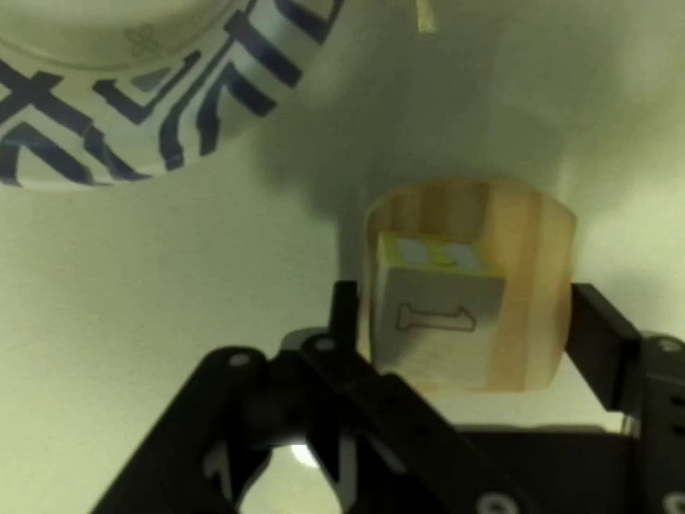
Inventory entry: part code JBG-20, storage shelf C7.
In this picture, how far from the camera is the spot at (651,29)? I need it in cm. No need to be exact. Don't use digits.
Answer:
fifteen centimetres
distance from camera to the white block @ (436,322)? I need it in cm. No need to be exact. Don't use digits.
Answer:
thirteen centimetres
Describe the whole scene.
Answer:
A black gripper reaches in from the bottom of the view, with its jaws on either side of a rounded, tan-striped object. A small pale block marked with a numeral sits in front of the stripes. Part of a round, white dish with a dark blue pattern shows at the top left, on a pale surface.
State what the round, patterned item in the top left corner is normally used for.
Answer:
Holding or serving food
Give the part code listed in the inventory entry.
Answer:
JBG-20
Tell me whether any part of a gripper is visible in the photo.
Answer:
Yes, it is.
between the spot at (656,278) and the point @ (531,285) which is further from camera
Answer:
the spot at (656,278)
